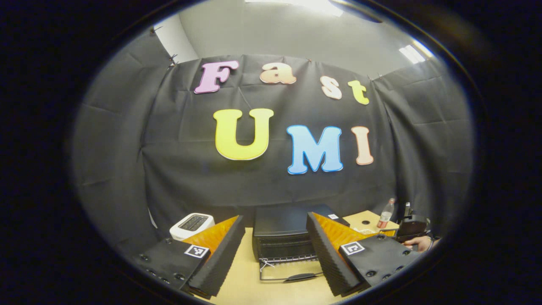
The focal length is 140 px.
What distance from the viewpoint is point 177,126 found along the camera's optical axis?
0.660 m

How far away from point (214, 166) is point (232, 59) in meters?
0.908

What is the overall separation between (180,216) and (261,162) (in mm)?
666

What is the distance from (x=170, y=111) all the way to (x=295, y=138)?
83.0 cm

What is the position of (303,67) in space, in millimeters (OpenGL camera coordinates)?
(252, 786, -824)

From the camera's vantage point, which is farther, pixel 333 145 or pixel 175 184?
pixel 333 145

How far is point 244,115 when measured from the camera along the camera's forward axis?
2.474 ft

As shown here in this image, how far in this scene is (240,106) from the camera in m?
0.751

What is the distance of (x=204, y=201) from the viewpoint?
66.4 centimetres

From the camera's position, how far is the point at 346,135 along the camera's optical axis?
823 millimetres

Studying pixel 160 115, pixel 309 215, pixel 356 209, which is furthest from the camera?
pixel 356 209

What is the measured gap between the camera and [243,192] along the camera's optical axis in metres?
0.704

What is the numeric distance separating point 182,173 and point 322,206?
0.775 m

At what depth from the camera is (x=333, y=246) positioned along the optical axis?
0.070 metres

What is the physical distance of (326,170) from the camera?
2.556 ft

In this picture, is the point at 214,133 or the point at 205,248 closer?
the point at 205,248

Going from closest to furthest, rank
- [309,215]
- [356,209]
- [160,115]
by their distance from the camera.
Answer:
[309,215]
[160,115]
[356,209]

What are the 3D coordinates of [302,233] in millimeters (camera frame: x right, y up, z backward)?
(99, -283, -359)

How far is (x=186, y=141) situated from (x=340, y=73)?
4.328ft

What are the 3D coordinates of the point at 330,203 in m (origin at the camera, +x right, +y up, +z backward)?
(0.373, -0.347, -0.760)

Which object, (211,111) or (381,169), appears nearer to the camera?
(211,111)

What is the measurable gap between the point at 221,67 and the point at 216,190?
96.9cm

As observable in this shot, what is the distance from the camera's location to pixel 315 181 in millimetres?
765
